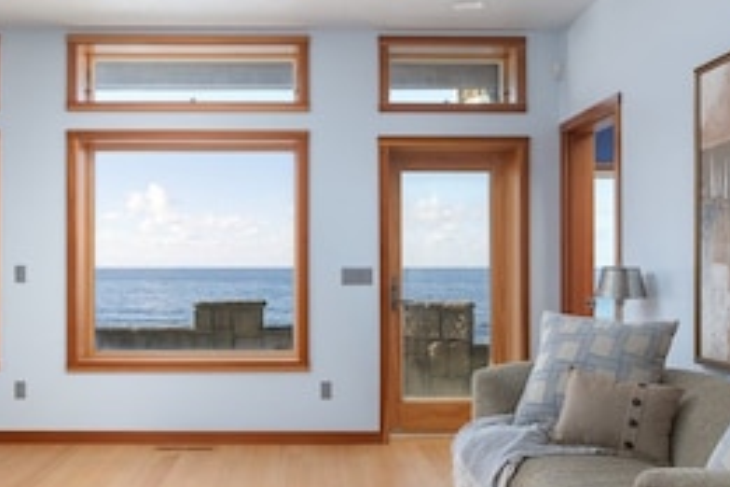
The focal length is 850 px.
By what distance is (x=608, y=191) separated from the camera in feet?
18.4

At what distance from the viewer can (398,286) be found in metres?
5.91

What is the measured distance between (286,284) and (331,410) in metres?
0.95

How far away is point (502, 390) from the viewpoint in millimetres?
3945

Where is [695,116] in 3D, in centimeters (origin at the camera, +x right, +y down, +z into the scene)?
(141, -55, 389)

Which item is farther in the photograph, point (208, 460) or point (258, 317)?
point (258, 317)

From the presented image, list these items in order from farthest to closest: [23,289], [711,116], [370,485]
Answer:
1. [23,289]
2. [370,485]
3. [711,116]

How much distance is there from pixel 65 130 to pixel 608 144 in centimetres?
355

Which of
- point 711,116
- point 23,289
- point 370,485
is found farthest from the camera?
point 23,289

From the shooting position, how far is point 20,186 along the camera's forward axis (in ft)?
18.1

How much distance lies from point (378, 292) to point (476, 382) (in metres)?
1.88

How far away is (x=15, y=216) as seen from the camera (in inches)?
218

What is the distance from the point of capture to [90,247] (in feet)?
18.7

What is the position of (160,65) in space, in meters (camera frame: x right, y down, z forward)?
(-1.42, -1.22, 5.79)

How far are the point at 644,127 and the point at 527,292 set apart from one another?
5.50 feet

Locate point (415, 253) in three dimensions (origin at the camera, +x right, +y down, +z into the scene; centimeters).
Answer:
(33, 8, 601)

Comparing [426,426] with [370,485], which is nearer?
[370,485]

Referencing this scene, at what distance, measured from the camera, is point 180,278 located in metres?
5.95

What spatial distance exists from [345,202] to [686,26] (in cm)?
244

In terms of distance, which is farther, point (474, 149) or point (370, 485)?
point (474, 149)

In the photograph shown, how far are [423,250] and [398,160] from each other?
0.65m

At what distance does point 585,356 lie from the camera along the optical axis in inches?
143

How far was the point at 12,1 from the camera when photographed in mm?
4937
